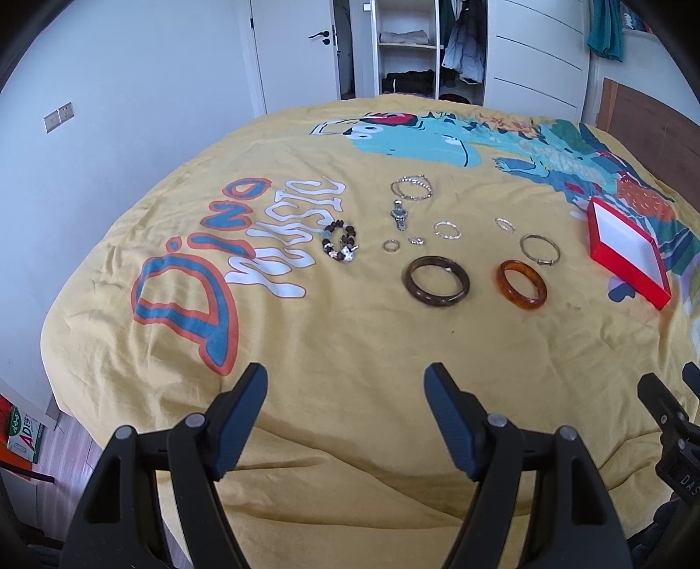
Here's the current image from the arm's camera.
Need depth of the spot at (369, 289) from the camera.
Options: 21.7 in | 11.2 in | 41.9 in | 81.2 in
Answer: 11.2 in
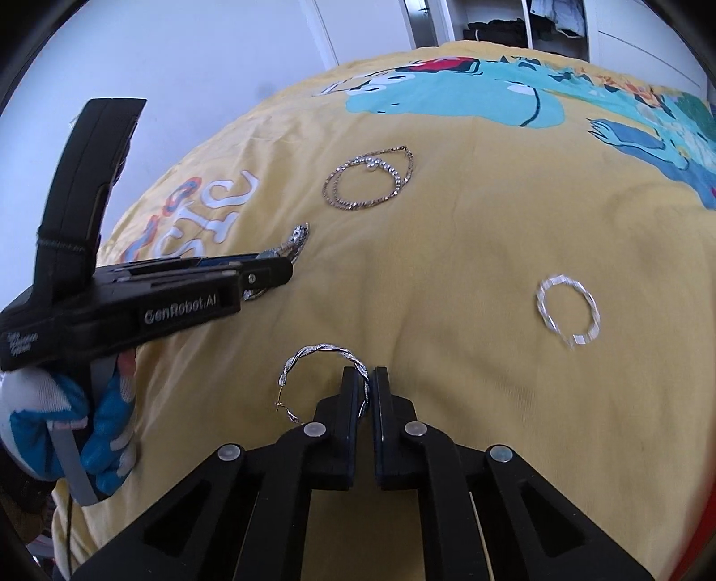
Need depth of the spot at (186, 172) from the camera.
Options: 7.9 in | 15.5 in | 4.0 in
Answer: 15.5 in
